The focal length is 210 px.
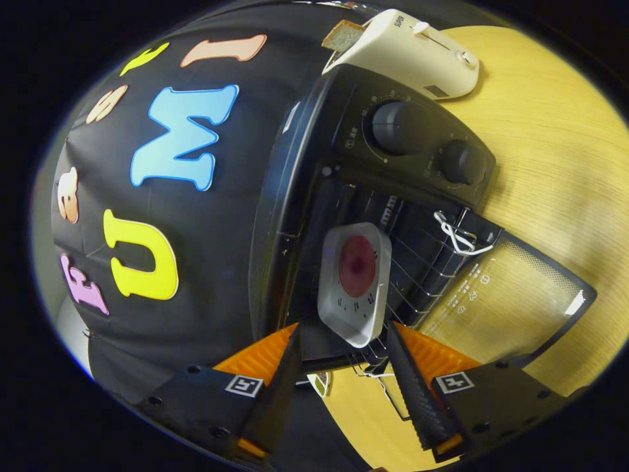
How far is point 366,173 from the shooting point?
0.371 ft

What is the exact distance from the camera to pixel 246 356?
0.092 meters

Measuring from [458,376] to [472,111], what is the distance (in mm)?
324

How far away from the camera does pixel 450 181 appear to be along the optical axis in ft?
0.418

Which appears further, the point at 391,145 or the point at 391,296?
the point at 391,296

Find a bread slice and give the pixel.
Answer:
(346, 34)

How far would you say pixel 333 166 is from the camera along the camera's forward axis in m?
0.107

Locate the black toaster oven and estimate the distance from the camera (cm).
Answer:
(309, 151), 10.0 cm

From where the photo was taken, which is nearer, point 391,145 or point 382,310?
point 391,145

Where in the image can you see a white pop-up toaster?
(420, 56)

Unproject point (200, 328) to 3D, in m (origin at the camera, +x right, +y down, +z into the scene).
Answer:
(-0.393, 0.339, 0.558)

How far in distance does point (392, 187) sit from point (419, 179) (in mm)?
22

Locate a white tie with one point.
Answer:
(458, 242)

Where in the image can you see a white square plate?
[338, 318]

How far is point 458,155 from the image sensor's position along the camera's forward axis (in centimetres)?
10.6

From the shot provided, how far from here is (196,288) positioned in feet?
1.727

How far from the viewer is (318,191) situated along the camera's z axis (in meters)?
0.112

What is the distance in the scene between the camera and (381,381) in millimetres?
236

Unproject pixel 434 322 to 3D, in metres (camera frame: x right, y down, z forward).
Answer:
(0.136, 0.118, 0.196)

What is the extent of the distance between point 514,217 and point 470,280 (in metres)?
0.087

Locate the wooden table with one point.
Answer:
(565,164)

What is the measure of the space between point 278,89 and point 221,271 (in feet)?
1.881

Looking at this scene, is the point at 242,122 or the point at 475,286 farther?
the point at 242,122
